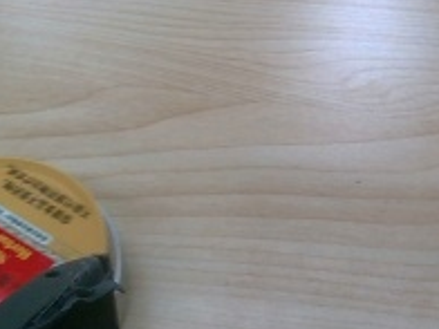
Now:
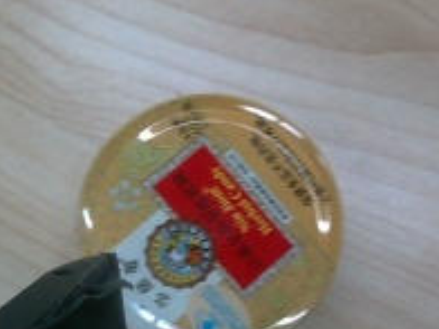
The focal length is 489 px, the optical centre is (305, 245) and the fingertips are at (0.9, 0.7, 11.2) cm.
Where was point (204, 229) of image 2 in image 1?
out of view
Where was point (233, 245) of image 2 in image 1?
out of view
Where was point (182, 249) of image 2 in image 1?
out of view
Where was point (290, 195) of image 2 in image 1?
[47, 219]
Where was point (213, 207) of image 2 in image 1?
out of view
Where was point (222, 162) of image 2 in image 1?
out of view
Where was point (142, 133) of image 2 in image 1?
out of view
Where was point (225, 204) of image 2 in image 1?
out of view
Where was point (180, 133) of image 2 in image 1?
out of view
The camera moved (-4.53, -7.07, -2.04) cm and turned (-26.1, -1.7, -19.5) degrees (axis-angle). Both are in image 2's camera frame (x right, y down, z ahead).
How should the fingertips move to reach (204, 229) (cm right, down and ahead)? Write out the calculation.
Same point in image 1: out of view, so can't triangulate
Depth by eye ≈ 12.8 cm
Right of the camera = (x − centre x) × depth ÷ focal length = (204 − 305) × 12.8 ÷ 489 = -2.6 cm
Down from the camera = (y − centre y) × depth ÷ focal length = (229 − 245) × 12.8 ÷ 489 = -0.4 cm
Offset = (right, down, depth) − fingertips = (-2.6, -0.4, 12.8) − (0.9, 0.7, 11.2) = (-3.5, -1.1, 1.6) cm
Between the fingers? no
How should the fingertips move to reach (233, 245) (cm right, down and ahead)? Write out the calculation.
Same point in image 1: out of view, so can't triangulate
Depth by eye ≈ 12.9 cm
Right of the camera = (x − centre x) × depth ÷ focal length = (233 − 305) × 12.9 ÷ 489 = -1.9 cm
Down from the camera = (y − centre y) × depth ÷ focal length = (245 − 245) × 12.9 ÷ 489 = 0.0 cm
Offset = (right, down, depth) − fingertips = (-1.9, 0.0, 12.9) − (0.9, 0.7, 11.2) = (-2.8, -0.7, 1.7) cm
Between the fingers? no
